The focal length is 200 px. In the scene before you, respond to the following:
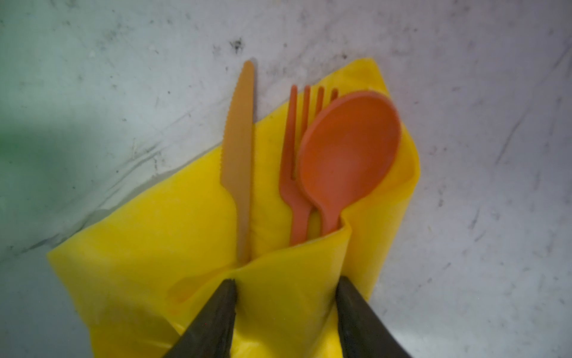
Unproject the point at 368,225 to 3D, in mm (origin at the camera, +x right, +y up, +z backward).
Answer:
(35, -19, -81)

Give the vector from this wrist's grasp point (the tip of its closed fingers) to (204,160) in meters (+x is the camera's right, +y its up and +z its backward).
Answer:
(-0.036, 0.057, -0.002)

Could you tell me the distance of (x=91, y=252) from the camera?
0.332ft

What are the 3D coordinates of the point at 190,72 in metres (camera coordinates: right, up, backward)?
(-0.044, 0.045, -0.096)

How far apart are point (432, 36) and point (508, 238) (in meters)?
0.09

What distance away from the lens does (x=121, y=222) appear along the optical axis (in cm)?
10.0

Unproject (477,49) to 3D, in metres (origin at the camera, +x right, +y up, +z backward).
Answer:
(0.077, 0.046, -0.079)

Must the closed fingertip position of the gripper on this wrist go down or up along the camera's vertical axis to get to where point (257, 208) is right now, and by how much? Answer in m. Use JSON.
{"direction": "up", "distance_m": 0.035}

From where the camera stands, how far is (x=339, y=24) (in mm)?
84

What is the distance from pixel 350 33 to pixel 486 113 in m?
0.06

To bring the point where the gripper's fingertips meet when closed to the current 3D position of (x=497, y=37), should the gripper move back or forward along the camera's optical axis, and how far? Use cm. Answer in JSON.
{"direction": "back", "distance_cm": 1.7}

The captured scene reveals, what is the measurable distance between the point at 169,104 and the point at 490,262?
6.37 inches

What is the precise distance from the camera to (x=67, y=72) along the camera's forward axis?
0.344ft

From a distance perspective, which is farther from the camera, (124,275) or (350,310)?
(124,275)

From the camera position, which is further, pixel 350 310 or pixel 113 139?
pixel 113 139

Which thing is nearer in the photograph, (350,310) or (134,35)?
(350,310)

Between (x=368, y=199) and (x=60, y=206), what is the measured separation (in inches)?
6.58

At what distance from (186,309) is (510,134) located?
15.8cm

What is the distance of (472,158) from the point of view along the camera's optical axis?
0.273 feet

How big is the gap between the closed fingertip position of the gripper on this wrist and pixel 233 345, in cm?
3.8

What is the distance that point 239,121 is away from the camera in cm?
9.2

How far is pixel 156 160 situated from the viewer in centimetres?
10.3

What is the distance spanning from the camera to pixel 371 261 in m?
0.08

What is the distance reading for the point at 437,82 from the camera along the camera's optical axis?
0.269 feet

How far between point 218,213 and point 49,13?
0.428ft
